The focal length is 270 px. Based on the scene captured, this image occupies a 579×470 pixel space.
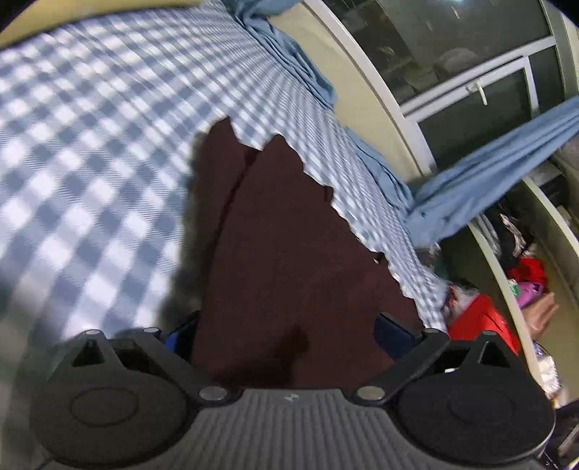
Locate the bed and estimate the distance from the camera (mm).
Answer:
(90,145), 113 mm

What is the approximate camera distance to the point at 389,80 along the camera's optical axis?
1114mm

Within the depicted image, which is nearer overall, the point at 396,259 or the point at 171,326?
the point at 171,326

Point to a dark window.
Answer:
[470, 72]

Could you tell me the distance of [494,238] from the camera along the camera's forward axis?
3.677 feet

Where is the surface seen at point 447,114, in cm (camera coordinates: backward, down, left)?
(-117.2, -76.5, -87.0)

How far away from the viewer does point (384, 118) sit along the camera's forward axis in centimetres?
116.5

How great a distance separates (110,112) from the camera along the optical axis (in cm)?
13.3

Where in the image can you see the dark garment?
[289,253]

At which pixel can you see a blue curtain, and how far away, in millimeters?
[488, 188], 1110 millimeters

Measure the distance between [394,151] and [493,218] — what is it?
668 millimetres

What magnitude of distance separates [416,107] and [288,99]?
1.005m

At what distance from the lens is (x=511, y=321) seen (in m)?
0.916

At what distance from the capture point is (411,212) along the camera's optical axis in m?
1.240

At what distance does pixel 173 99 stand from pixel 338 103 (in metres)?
1.128

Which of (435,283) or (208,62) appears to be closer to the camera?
(208,62)

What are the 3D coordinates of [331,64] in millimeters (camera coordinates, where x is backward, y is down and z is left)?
(-983, -836, -181)

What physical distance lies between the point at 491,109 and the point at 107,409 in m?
1.828

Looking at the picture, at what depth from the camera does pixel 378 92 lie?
3.523 feet

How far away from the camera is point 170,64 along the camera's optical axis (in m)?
0.218

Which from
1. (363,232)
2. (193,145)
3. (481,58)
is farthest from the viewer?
(481,58)
